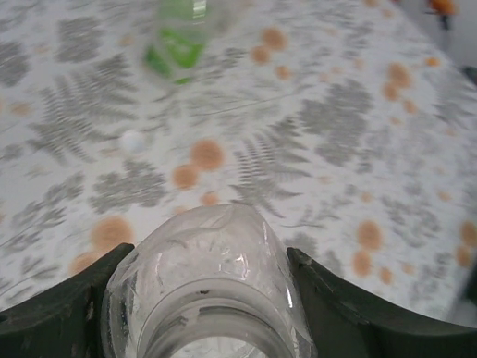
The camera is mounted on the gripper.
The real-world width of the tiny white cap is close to 3.0 centimeters.
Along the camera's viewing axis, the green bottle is 35.5 centimeters out.
